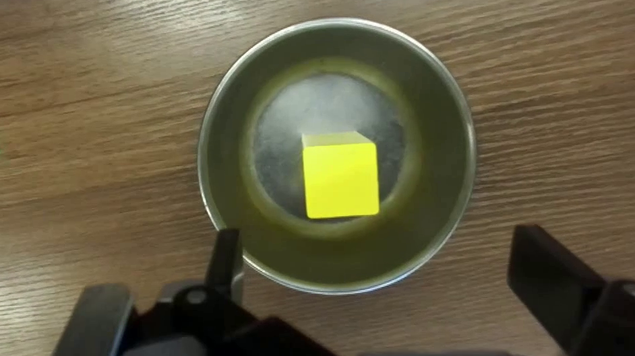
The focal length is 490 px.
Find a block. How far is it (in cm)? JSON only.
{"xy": [340, 182], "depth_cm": 18.5}
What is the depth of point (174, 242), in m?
0.278
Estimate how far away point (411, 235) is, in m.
0.235
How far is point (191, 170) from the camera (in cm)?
26.9
